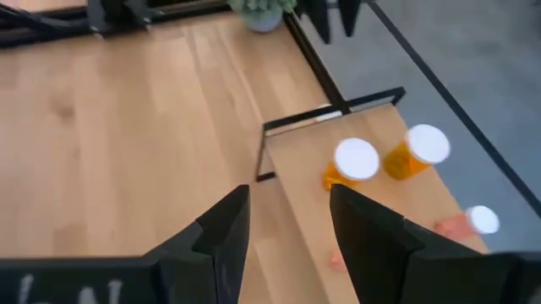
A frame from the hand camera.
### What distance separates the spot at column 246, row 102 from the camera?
0.545 meters

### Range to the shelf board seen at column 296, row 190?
0.321 meters

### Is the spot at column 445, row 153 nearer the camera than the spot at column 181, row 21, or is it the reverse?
the spot at column 445, row 153

